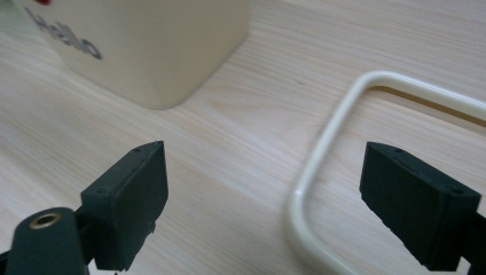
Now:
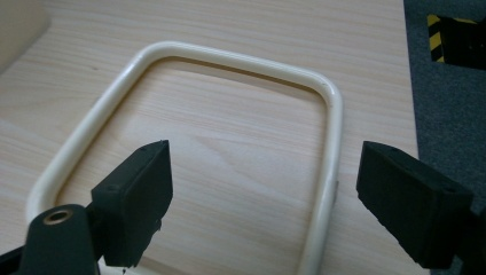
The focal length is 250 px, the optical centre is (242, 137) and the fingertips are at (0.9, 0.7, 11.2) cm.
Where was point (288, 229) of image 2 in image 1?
out of view
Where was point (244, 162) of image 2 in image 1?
out of view
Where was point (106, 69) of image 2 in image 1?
[310, 85]
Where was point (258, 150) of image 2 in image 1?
out of view
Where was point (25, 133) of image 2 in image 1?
[247, 134]
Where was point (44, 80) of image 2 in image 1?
[253, 85]
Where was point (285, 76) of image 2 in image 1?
out of view
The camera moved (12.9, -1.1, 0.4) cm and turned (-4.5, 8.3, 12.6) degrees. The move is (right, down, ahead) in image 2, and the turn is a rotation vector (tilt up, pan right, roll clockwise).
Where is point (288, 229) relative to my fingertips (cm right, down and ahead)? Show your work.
Match in image 1: out of view, so can't triangulate
Depth by eye ≈ 14.0 cm
Right of the camera = (x - centre x) * depth / focal length = (288 - 242) * 14.0 / 250 = 2.6 cm
Down from the camera = (y - centre y) * depth / focal length = (229 - 137) * 14.0 / 250 = 5.2 cm
Offset = (right, down, depth) - fingertips = (2.6, 5.2, 14.0) - (0.9, 0.7, 11.2) = (1.7, 4.5, 2.8) cm
Would the fingertips close on that exact spot? no
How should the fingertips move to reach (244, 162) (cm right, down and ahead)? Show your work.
Match in image 1: out of view, so can't triangulate
Depth by eye ≈ 16.2 cm
Right of the camera = (x - centre x) * depth / focal length = (244 - 242) * 16.2 / 250 = 0.1 cm
Down from the camera = (y - centre y) * depth / focal length = (162 - 137) * 16.2 / 250 = 1.6 cm
Offset = (right, down, depth) - fingertips = (0.1, 1.6, 16.2) - (0.9, 0.7, 11.2) = (-0.8, 0.9, 5.0) cm
Would the fingertips close on that exact spot? no
